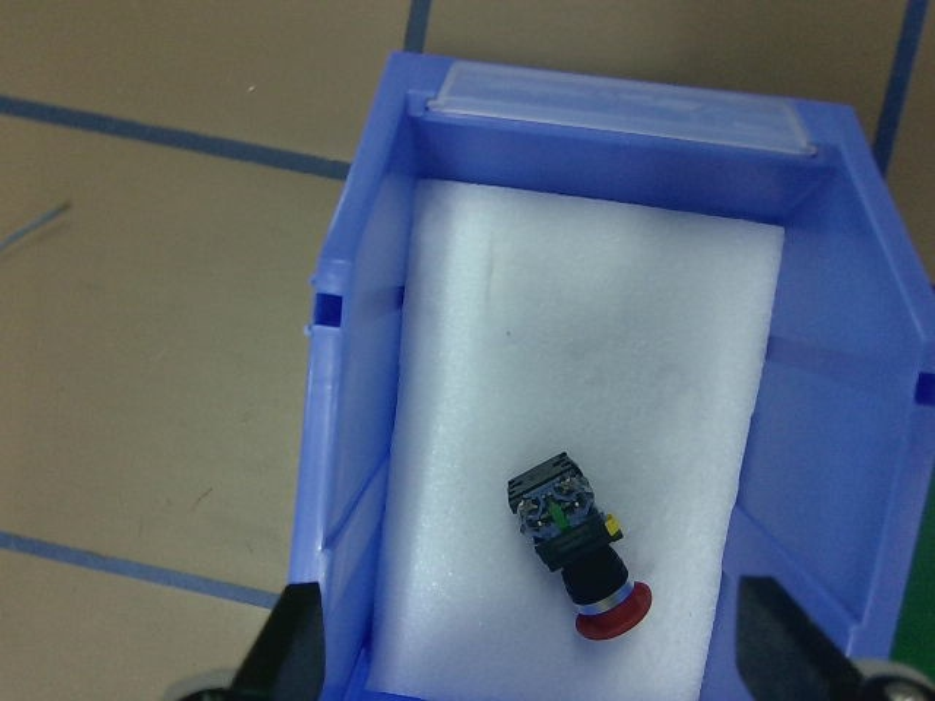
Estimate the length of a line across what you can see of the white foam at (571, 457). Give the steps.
Real span ≈ 16.6 cm
Edges: (395, 435), (737, 478)
Span in pixels = √((737 − 395)² + (478 − 435)²) = 345 px
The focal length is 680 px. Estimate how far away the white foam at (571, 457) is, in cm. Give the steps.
Depth = focal length × real span / span in pixels = 680 × 16.6 / 345 = 32.7 cm
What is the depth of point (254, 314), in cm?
35.6
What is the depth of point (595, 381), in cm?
32.3
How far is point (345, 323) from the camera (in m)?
0.218
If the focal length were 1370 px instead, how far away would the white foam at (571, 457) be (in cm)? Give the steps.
Depth = focal length × real span / span in pixels = 1370 × 16.6 / 345 = 65.9 cm
